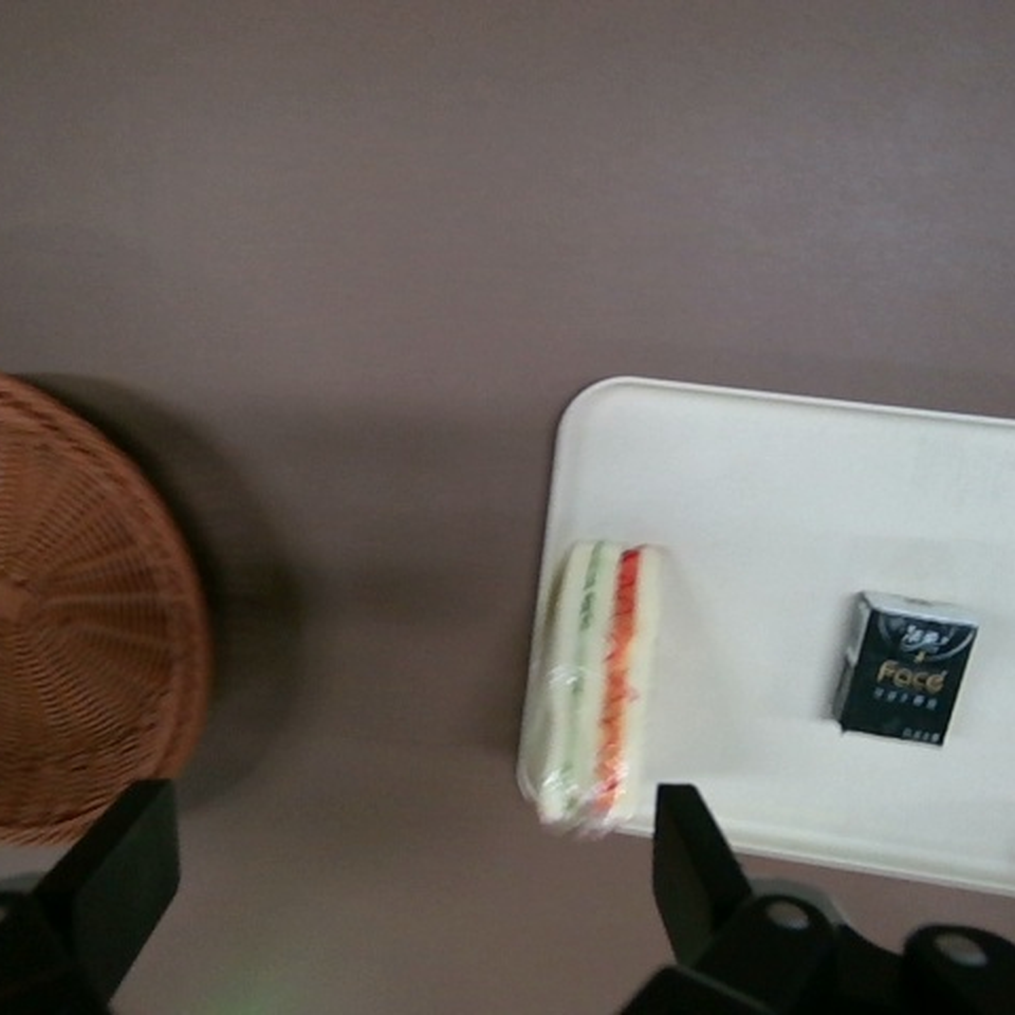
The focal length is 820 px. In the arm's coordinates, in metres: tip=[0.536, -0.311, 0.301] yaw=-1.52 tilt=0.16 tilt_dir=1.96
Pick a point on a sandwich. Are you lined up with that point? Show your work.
Sandwich: pixel (593, 679)
Spot straight below the gripper: (541, 495)
Gap right in the picture ~ 0.032 m
Gap up in the picture ~ -0.085 m
Picture right, in the arm's axes = (cos(yaw), sin(yaw)) = (cos(-1.52), sin(-1.52)) = (0.051, -0.999)
Picture up, in the arm's axes = (-sin(yaw), cos(yaw)) = (0.999, 0.051)
Move = gap right * picture right + gap up * picture up = 0.032 * (0.051, -0.999) + (-0.085) * (0.999, 0.051) = (-0.083, -0.036) m
New position = tip + move = (0.536, -0.311) + (-0.083, -0.036) = (0.453, -0.347) m
Length of the move = sqrt((-0.083)**2 + (-0.036)**2) = 0.090 m
Lined up (within 0.02 m)? 0.090 >= 0.02, so no
